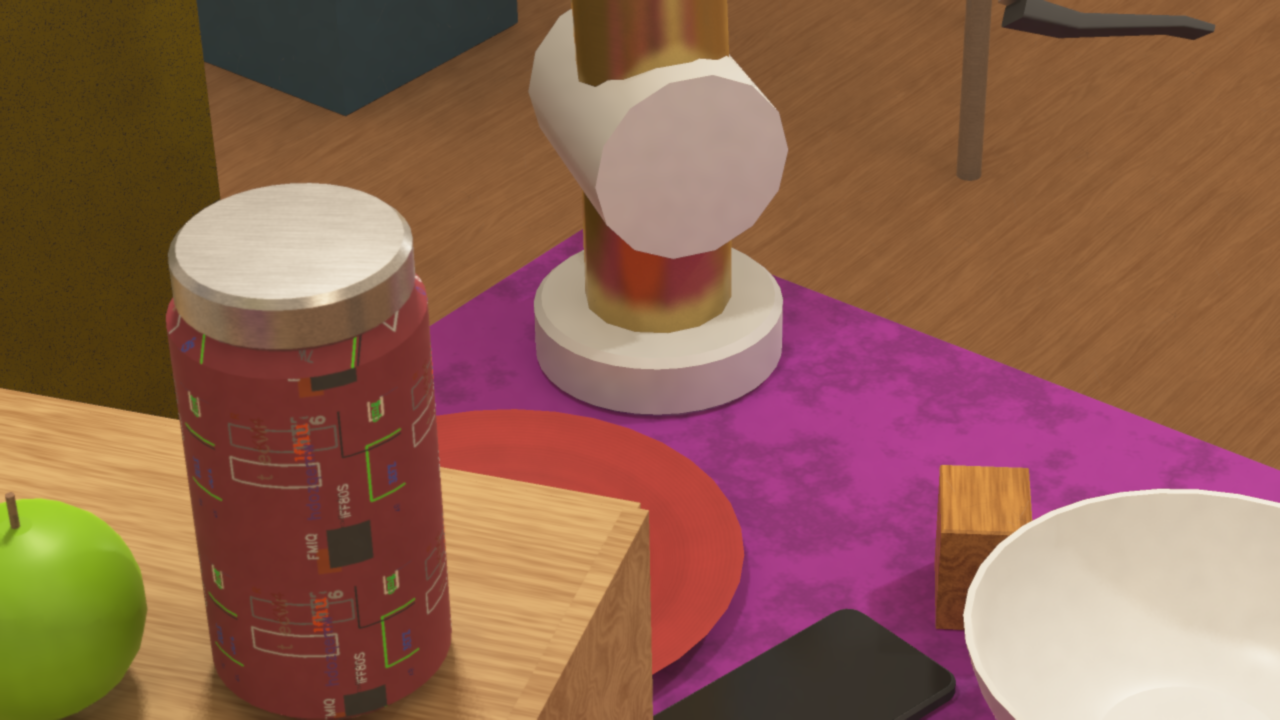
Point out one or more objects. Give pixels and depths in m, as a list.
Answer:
- jar (311, 448): 0.639 m

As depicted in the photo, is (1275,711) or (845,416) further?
(845,416)

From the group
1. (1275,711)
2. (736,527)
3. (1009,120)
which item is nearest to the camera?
(1275,711)

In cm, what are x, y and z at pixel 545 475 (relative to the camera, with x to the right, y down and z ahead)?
(-4.6, 5.6, 125.1)

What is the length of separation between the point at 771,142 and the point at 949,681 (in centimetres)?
28.3

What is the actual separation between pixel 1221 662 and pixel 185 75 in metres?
0.83

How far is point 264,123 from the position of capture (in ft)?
9.98

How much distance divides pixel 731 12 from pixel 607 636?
2576mm

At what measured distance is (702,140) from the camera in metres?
1.23

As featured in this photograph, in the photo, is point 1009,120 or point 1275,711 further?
point 1009,120

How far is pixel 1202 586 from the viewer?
1.13 m

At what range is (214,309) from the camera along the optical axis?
625mm

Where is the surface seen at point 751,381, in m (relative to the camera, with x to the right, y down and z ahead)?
(0.056, 0.011, 1.311)

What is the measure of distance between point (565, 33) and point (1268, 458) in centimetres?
134.6

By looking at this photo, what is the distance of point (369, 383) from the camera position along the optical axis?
2.088 feet

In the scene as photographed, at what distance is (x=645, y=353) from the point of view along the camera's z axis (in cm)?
128.7

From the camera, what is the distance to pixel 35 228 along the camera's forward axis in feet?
5.27

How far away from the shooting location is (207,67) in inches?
124.64
